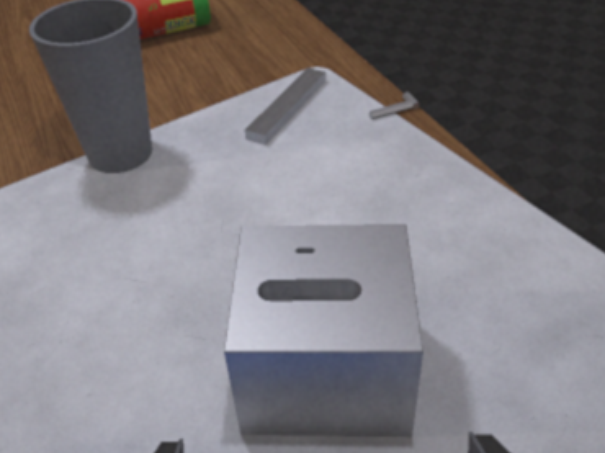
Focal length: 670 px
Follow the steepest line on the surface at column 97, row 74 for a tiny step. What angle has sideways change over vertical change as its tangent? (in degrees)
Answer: 6
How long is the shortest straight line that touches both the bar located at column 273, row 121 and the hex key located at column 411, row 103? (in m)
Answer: 0.055
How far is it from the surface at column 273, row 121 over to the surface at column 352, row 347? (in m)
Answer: 0.271
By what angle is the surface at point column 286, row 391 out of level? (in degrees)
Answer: 90
